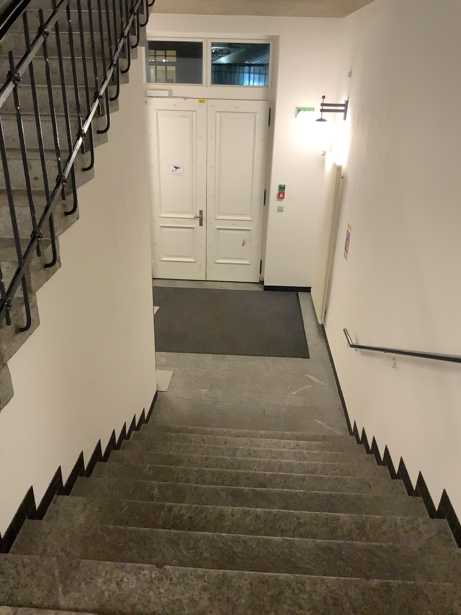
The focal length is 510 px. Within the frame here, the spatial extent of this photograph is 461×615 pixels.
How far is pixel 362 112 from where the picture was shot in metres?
4.70

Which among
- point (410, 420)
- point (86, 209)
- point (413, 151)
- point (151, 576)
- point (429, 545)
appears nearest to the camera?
point (151, 576)

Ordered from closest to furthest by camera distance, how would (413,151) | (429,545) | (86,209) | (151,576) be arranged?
(151,576) < (429,545) < (86,209) < (413,151)

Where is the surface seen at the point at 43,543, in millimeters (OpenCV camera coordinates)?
(-749, 972, 2047)

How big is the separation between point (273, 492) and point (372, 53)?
367cm

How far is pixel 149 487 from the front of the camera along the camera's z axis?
9.16 ft

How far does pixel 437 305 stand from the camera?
2.70 meters

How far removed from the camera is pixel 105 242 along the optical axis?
10.6 feet

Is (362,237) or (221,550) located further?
(362,237)

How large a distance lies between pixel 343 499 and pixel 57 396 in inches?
63.8

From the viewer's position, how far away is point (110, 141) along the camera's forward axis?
326 centimetres

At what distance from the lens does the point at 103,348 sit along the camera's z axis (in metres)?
3.28

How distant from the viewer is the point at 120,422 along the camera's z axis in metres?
3.84

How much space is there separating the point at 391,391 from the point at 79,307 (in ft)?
6.80

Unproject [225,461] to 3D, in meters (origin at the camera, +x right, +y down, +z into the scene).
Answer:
(-0.03, 1.09, 3.46)

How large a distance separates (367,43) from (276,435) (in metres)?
3.54

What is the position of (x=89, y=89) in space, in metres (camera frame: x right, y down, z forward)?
(-0.68, -1.02, 2.46)

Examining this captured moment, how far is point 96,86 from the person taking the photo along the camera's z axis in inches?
97.6

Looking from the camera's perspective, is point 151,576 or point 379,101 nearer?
point 151,576

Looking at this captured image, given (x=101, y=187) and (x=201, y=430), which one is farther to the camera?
(x=201, y=430)

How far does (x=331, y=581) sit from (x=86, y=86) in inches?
93.8

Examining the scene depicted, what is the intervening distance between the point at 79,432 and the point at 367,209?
2.95 m

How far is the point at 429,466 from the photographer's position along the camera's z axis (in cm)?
272
